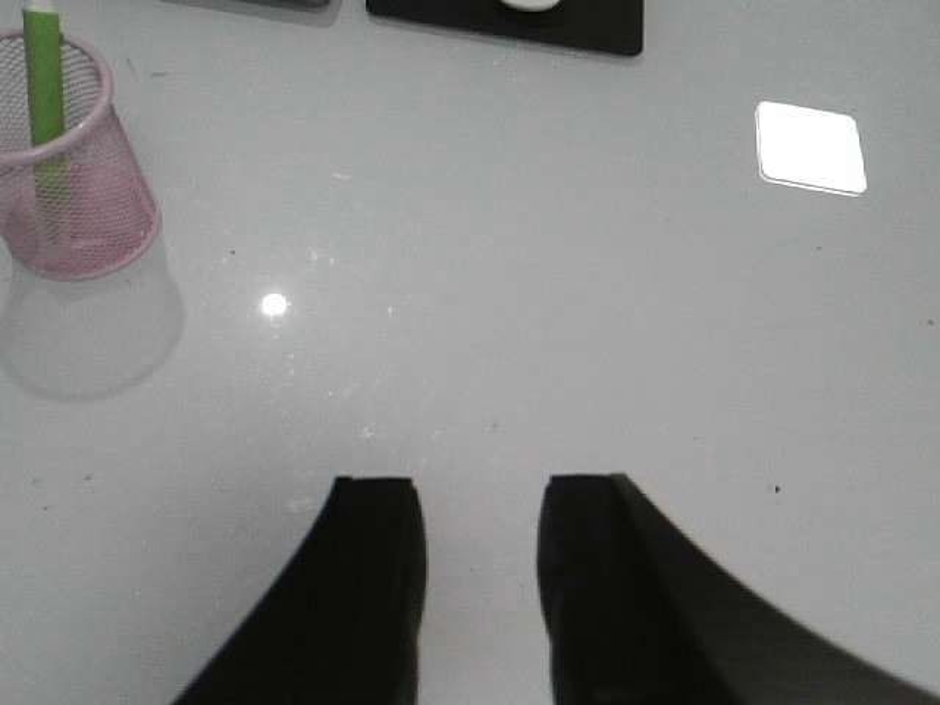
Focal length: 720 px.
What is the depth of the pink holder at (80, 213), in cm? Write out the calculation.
Real size: about 12.3 cm
Opposite edges: (80, 40), (80, 279)
Size in the image = 279 - 40 = 239 px
Depth = focal length * real size / size in the image = 720 * 12.3 / 239 = 37.1 cm
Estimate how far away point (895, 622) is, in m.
0.35
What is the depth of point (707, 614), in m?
0.08
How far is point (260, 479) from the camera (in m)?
0.36
